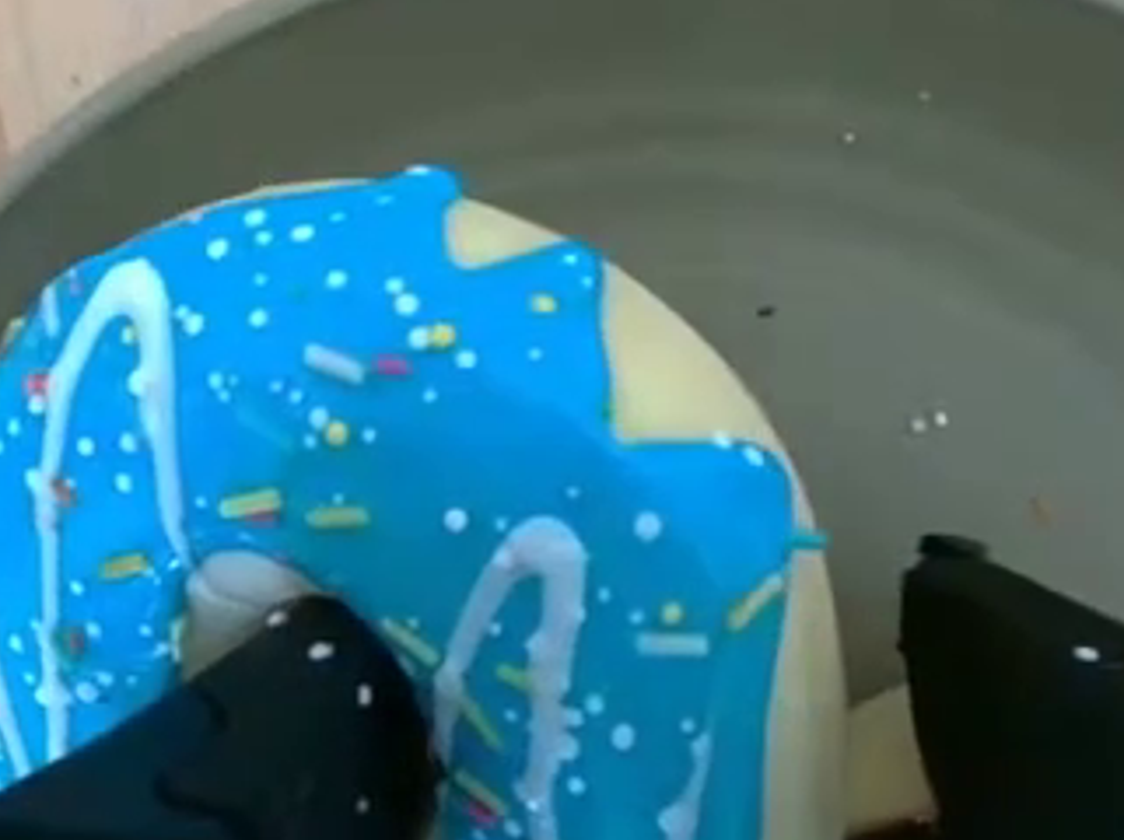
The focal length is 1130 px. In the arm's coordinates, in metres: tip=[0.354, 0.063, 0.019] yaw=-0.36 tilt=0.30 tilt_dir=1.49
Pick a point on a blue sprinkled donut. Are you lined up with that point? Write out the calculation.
Blue sprinkled donut: at (397, 575)
Where the gripper would land: (668, 579)
Offset right in the picture ≈ -0.020 m
Offset up in the picture ≈ 0.007 m
Picture right, in the arm's axes = (cos(yaw), sin(yaw)) = (cos(-0.36), sin(-0.36)) = (0.936, -0.352)
Picture up, in the arm's axes = (-sin(yaw), cos(yaw)) = (0.352, 0.936)
Move = offset right × picture right + offset up × picture up = -0.020 × (0.936, -0.352) + 0.007 × (0.352, 0.936) = (-0.016, 0.014) m
Target = tip + move = (0.354, 0.063) + (-0.016, 0.014) = (0.338, 0.077) m
Length of the move = √((-0.016)² + 0.014²) = 0.021 m
Lined up (within 0.02 m)? 0.021 ≥ 0.02, so no
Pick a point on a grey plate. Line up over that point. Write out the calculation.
Grey plate: at (1115, 208)
Where the gripper would land: (668, 579)
Offset right in the picture ≈ 0.047 m
Offset up in the picture ≈ 0.037 m
Picture right, in the arm's axes = (cos(yaw), sin(yaw)) = (cos(-0.36), sin(-0.36)) = (0.936, -0.352)
Picture up, in the arm's axes = (-sin(yaw), cos(yaw)) = (0.352, 0.936)
Move = offset right × picture right + offset up × picture up = 0.047 × (0.936, -0.352) + 0.037 × (0.352, 0.936) = (0.057, 0.018) m
Target = tip + move = (0.354, 0.063) + (0.057, 0.018) = (0.411, 0.081) m
Length of the move = √(0.057² + 0.018²) = 0.060 m
Lined up already (within 0.02 m)? 0.060 ≥ 0.02, so no
